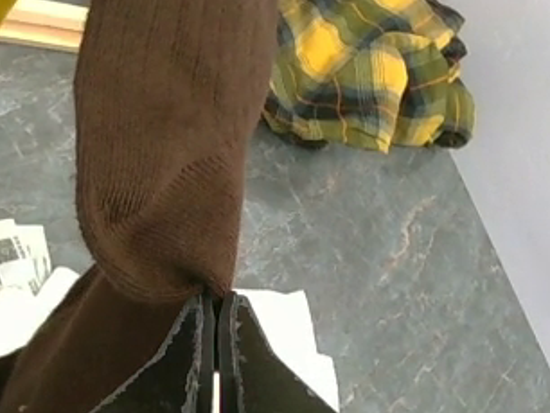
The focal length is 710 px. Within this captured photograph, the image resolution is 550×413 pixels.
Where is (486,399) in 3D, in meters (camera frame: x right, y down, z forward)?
(0.214, 0.197, 0.727)

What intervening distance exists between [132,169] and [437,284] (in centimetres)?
65.3

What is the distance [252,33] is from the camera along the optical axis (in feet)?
0.496

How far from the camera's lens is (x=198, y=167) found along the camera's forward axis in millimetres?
146

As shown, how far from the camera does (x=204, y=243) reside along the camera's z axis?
14.3cm

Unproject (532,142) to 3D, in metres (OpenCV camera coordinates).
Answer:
(0.311, -0.077, 0.876)

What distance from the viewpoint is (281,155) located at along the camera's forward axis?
2.164 ft

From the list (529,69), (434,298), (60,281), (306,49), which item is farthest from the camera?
(529,69)

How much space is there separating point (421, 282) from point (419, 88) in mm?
204

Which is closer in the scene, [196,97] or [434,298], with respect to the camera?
[196,97]

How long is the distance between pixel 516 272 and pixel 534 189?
0.346ft

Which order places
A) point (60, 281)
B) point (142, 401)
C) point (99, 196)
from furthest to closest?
1. point (60, 281)
2. point (99, 196)
3. point (142, 401)

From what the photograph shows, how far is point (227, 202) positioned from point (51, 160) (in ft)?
1.180

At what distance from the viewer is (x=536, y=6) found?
2.829ft

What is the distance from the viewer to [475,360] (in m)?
0.745

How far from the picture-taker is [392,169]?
2.583 feet

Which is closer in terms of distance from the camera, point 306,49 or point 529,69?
point 306,49

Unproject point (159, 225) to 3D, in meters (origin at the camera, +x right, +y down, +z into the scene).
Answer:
(-0.024, 0.004, 0.141)

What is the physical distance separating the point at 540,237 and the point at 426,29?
302mm

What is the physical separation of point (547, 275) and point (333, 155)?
343 millimetres

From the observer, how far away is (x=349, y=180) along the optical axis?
0.721 m

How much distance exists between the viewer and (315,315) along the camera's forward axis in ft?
1.966

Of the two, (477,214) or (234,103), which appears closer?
(234,103)
